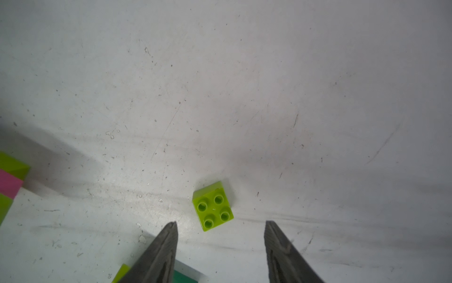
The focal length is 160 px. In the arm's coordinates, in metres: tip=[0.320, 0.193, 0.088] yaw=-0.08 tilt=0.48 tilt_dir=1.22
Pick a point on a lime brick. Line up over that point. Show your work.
Lime brick: at (212, 207)
Going straight down, the gripper lands at: (214, 199)
Gap right in the picture ≈ -0.001 m
Gap up in the picture ≈ -0.007 m
Picture right, in the arm's axes = (cos(yaw), sin(yaw)) = (cos(-0.08), sin(-0.08)) = (0.997, -0.080)
Picture up, in the arm's axes = (-sin(yaw), cos(yaw)) = (0.080, 0.997)
Move = gap right × picture right + gap up × picture up = -0.001 × (0.997, -0.080) + (-0.007) × (0.080, 0.997) = (-0.002, -0.007) m
New position = tip + move = (0.320, 0.193) + (-0.002, -0.007) = (0.318, 0.186) m
Distance to move = √((-0.002)² + (-0.007)²) = 0.007 m
Already lined up (within 0.02 m)? 0.007 < 0.02, so yes
